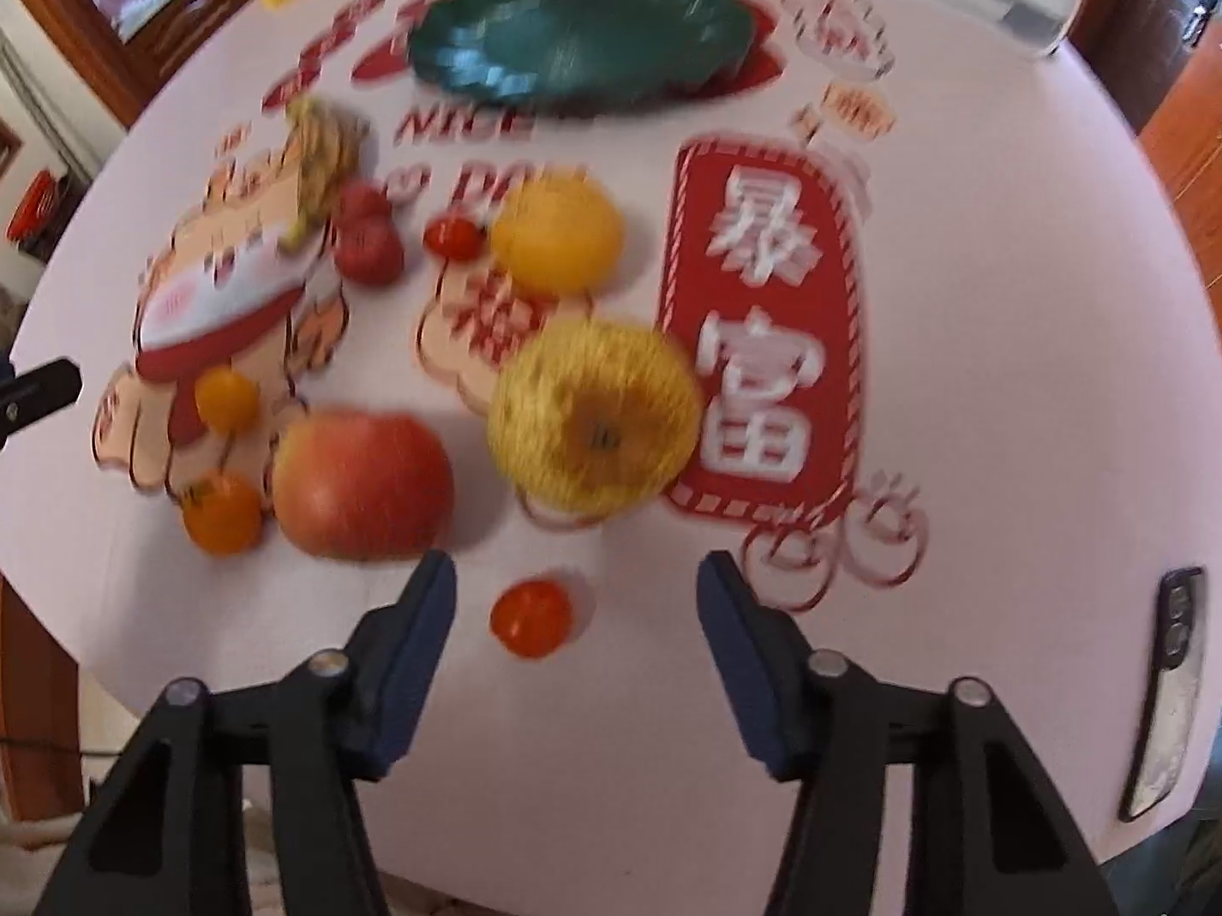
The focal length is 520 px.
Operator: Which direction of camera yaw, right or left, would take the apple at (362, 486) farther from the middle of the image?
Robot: Right
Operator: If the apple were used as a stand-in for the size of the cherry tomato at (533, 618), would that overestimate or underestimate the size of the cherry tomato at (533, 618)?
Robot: Overestimate
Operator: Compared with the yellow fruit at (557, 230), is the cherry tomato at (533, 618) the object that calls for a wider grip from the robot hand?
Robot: No
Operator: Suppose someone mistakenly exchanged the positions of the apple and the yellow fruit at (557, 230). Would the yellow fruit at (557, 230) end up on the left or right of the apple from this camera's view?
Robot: Left
